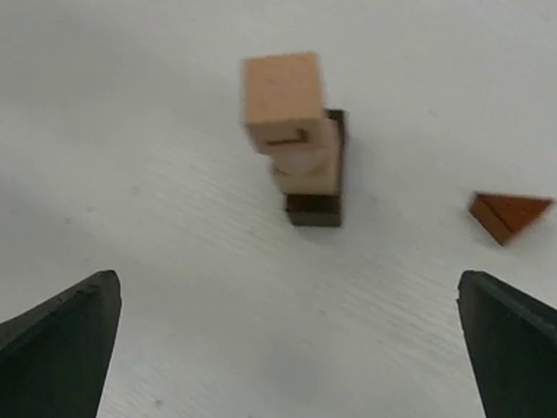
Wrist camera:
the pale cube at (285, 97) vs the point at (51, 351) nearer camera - the point at (51, 351)
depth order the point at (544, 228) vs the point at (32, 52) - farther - the point at (32, 52)
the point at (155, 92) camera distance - 342 millimeters
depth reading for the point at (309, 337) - 296 millimeters
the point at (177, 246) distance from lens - 313 millimeters
